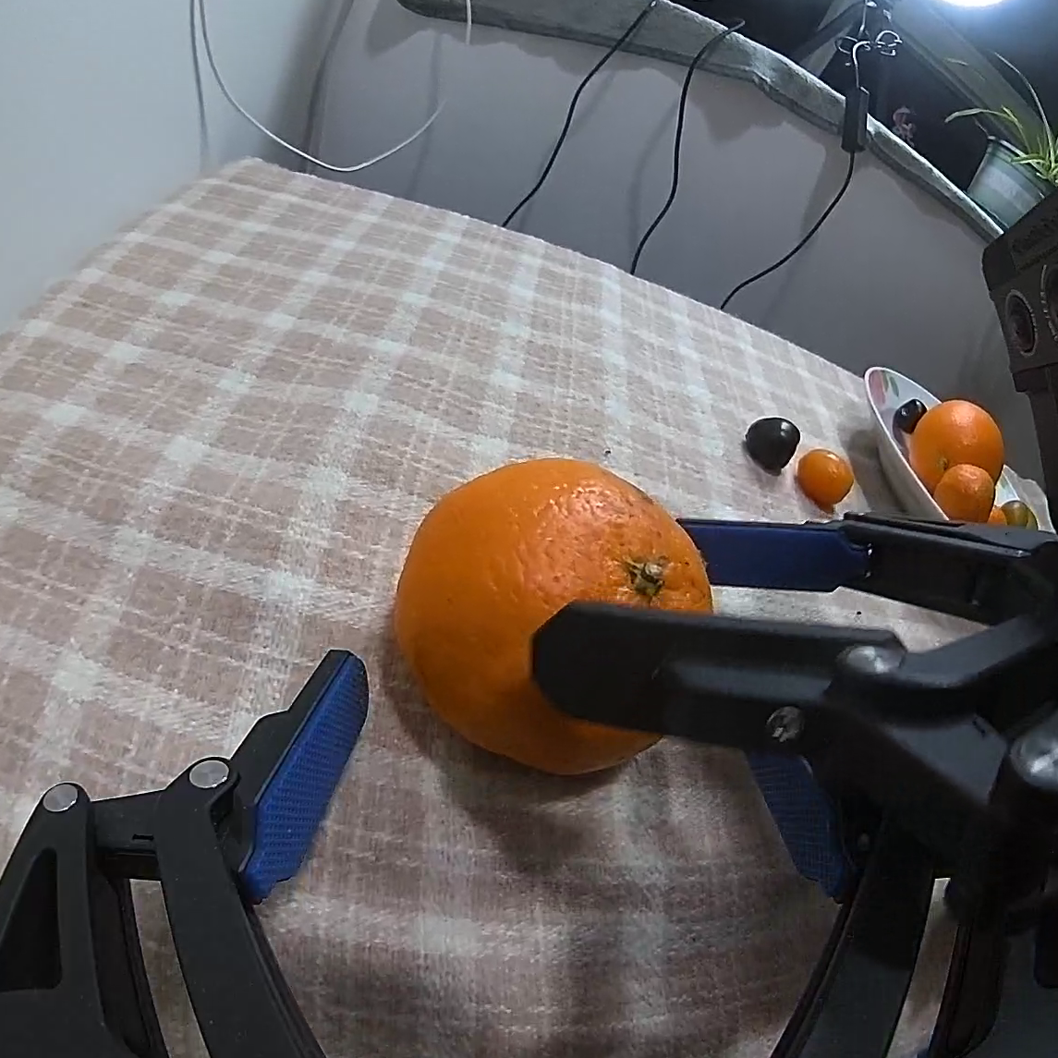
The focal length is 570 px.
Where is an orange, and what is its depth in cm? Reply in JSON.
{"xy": [535, 536], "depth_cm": 10.6}
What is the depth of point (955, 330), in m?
0.53
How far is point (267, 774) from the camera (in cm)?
7.1
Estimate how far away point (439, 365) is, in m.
0.21
